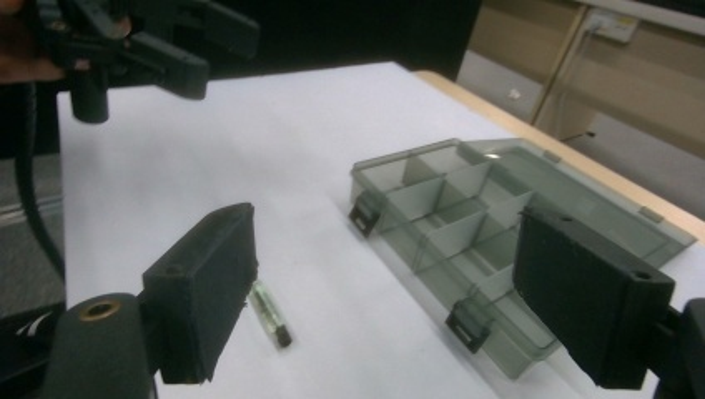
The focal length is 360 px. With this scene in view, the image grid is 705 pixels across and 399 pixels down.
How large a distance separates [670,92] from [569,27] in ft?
1.54

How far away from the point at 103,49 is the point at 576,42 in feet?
5.97

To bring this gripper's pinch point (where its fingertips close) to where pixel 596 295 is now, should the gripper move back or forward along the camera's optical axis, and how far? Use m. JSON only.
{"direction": "back", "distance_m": 0.041}

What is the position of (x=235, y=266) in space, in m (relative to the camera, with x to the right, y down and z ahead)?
(-0.026, 0.015, 0.081)

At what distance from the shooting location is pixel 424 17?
4.822ft

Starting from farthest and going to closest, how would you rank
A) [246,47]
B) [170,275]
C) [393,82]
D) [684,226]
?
[393,82] → [684,226] → [246,47] → [170,275]

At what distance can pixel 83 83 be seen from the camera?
245mm

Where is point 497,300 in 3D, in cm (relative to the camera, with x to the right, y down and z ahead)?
(10.8, 7.5, 26.7)

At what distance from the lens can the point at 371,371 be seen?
0.22 m

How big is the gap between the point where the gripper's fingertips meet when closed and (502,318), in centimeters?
13.8

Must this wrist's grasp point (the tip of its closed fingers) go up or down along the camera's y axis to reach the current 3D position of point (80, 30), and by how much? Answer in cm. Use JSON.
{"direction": "up", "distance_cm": 9.5}

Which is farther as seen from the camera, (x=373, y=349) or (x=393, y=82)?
(x=393, y=82)

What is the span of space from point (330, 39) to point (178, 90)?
105.9 cm

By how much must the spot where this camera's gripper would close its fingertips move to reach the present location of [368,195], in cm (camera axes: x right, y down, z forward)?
(0.5, -1.0, 18.0)

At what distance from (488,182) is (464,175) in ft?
0.13

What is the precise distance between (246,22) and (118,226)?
0.598ft

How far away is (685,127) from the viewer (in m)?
1.29

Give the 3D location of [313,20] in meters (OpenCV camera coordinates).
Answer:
(-0.114, -0.533, 1.074)

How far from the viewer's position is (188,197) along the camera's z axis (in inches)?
12.33

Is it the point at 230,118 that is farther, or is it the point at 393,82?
the point at 393,82

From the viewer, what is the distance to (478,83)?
2.54 meters

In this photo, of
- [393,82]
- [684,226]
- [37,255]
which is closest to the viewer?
[684,226]

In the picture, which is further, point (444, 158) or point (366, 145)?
point (366, 145)

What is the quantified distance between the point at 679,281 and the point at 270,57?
1.00 meters

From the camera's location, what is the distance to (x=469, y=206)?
29.8cm

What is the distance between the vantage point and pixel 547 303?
3.38 inches

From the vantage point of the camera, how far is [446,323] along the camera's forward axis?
23.9 cm
